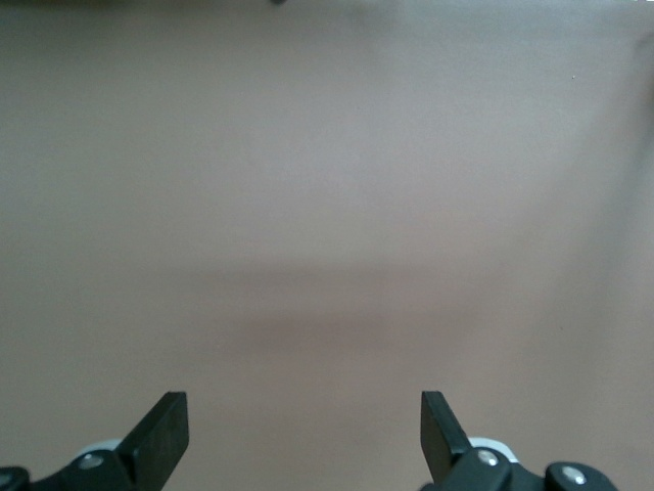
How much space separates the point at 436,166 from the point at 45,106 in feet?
1.741

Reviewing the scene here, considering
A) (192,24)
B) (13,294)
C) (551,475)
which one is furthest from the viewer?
(13,294)

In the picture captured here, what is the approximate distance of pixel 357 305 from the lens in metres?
0.566

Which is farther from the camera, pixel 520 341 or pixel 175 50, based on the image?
pixel 520 341

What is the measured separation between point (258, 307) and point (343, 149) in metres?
0.250

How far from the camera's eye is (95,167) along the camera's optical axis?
20.93 inches

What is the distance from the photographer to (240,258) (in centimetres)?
55.3

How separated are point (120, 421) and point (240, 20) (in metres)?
0.587

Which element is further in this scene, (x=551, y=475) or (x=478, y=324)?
(x=478, y=324)

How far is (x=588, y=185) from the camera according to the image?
0.555 m

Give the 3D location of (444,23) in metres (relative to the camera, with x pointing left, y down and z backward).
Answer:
(-0.151, -0.301, -0.522)

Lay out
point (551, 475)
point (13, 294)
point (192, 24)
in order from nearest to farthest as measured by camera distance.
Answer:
1. point (551, 475)
2. point (192, 24)
3. point (13, 294)

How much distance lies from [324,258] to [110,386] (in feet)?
1.185

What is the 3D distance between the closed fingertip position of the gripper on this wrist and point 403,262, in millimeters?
414

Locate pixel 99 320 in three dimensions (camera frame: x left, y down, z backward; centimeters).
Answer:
(32.7, 10.0, -55.7)

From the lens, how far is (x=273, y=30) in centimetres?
51.7

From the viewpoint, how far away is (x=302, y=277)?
1.834 feet

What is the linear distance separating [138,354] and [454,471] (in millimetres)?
563

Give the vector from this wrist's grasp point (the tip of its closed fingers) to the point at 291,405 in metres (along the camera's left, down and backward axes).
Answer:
(0.046, 0.166, -0.416)

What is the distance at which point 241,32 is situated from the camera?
0.516m

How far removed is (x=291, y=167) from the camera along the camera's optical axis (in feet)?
1.768

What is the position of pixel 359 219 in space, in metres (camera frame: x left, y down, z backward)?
(-0.040, -0.042, -0.551)

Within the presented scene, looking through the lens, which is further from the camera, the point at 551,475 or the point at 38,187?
the point at 38,187

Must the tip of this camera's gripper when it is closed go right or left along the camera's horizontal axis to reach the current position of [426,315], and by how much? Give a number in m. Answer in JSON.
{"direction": "right", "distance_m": 0.149}

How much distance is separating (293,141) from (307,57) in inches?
4.35

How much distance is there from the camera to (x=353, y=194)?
21.51 inches

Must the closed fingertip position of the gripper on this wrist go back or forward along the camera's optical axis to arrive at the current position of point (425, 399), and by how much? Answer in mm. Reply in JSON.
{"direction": "back", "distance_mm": 24}
